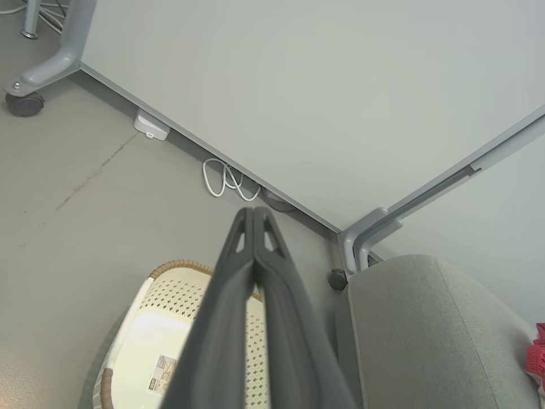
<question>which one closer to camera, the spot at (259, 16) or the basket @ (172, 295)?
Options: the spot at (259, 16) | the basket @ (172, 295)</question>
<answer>the basket @ (172, 295)</answer>
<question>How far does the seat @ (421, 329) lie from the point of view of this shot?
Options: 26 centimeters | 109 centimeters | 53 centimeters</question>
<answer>53 centimeters</answer>
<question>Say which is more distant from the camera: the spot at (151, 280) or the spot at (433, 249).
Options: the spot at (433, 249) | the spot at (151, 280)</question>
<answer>the spot at (433, 249)</answer>
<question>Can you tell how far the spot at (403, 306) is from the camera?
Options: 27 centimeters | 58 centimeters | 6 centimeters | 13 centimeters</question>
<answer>58 centimeters</answer>
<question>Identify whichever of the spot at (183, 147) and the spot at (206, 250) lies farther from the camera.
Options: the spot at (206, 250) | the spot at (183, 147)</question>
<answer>the spot at (183, 147)</answer>
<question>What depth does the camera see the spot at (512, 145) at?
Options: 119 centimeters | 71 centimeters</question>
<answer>71 centimeters</answer>
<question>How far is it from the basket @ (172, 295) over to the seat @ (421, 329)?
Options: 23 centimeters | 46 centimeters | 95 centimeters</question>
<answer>46 centimeters</answer>
